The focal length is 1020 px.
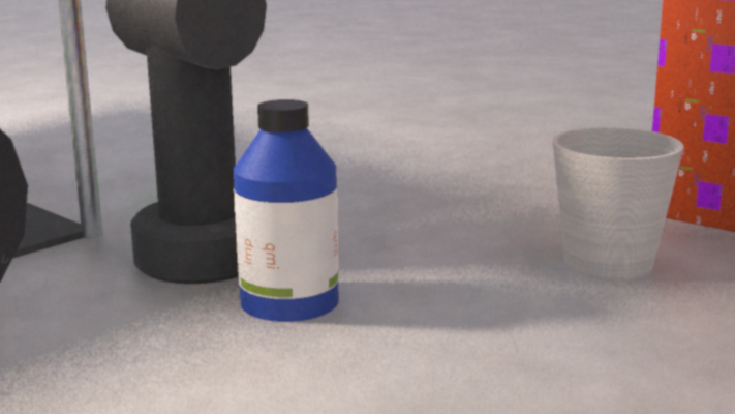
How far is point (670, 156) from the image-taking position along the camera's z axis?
2.087 feet

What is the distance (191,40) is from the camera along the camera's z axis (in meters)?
0.61

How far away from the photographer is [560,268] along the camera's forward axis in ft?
2.25

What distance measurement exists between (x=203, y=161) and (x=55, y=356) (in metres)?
0.16

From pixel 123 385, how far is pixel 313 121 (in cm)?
59.9

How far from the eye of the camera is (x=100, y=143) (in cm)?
101.6

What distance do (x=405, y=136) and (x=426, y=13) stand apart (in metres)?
0.94

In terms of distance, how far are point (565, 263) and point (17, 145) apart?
590mm

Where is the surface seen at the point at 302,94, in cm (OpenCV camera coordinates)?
(-7.9, -13.6, 123.1)

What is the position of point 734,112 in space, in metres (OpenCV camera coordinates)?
(0.260, -0.067, 0.728)

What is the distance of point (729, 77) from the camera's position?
72.4 cm

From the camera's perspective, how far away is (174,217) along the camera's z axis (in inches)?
26.31

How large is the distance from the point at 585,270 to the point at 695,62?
184 mm

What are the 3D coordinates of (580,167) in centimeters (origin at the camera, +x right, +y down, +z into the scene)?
(13.4, -2.5, 64.3)

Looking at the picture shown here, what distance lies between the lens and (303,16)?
1913mm

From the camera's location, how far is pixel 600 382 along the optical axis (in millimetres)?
532

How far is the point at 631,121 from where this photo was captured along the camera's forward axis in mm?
1082
